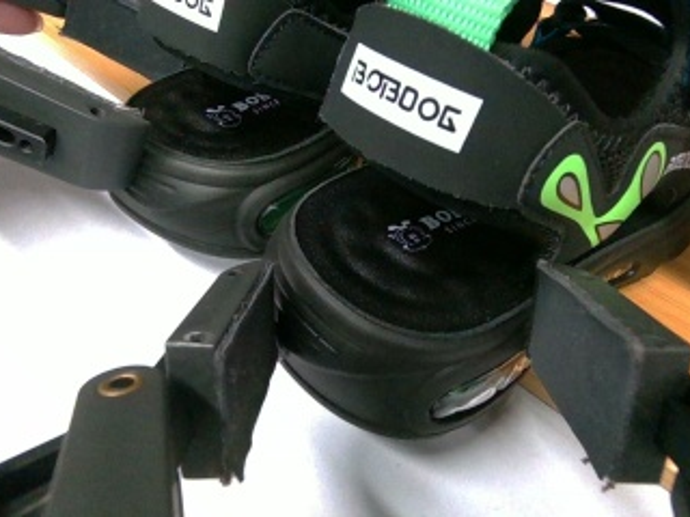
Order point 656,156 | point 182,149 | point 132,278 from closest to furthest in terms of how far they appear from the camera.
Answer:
point 656,156 → point 182,149 → point 132,278

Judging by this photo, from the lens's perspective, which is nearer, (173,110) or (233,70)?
(233,70)

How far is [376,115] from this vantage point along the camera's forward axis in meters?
0.084

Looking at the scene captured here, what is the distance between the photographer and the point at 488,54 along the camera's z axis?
0.074 m

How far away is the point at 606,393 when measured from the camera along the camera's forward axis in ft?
0.224

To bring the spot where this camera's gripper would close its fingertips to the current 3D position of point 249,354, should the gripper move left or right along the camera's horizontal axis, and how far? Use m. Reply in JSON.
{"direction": "left", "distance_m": 0.027}

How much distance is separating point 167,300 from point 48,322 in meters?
0.037

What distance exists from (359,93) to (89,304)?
0.396 ft

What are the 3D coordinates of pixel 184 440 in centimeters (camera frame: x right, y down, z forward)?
(-2.2, 2.5, 6.6)

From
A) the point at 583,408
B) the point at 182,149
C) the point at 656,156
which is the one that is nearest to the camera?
the point at 583,408

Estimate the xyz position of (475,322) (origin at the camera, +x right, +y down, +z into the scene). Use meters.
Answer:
(0.023, 0.011, 0.084)

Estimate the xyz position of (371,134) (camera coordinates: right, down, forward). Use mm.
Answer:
(5, -23, 86)

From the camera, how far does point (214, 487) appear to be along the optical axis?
0.122 meters

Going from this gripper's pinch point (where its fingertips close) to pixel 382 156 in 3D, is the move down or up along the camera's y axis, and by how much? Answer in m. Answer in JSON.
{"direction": "up", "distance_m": 0.025}

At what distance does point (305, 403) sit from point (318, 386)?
4.6 cm

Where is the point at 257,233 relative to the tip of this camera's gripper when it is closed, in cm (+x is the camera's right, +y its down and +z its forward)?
(-3.8, -1.4, 3.2)

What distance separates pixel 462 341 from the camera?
0.268ft

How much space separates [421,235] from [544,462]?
2.99 inches

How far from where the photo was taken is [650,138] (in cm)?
10.2

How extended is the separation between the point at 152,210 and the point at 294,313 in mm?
75

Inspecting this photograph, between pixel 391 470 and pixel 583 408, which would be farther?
pixel 391 470

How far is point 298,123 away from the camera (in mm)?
148

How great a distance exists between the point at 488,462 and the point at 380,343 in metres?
0.068

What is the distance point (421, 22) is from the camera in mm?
76

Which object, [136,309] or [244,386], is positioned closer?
[244,386]

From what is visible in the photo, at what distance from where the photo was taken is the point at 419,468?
0.407ft

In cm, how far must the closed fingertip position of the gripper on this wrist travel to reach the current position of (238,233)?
5.6
